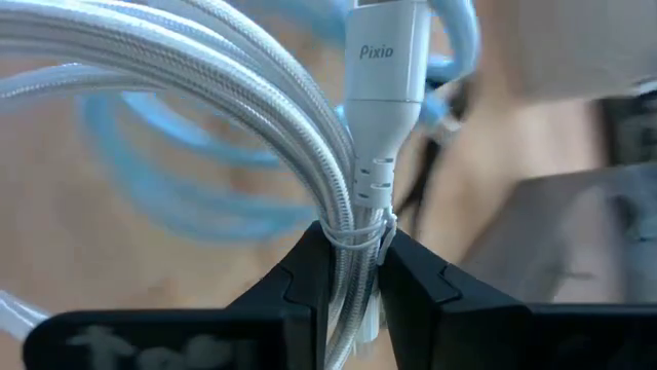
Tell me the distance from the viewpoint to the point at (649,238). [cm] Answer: 27.3 centimetres
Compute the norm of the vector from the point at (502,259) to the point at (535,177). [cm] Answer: 10.8 centimetres
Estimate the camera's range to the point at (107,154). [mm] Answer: 154 millimetres
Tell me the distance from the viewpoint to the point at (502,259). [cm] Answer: 24.8 centimetres
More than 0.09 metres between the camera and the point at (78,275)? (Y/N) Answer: Y
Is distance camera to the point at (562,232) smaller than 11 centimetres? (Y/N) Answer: N
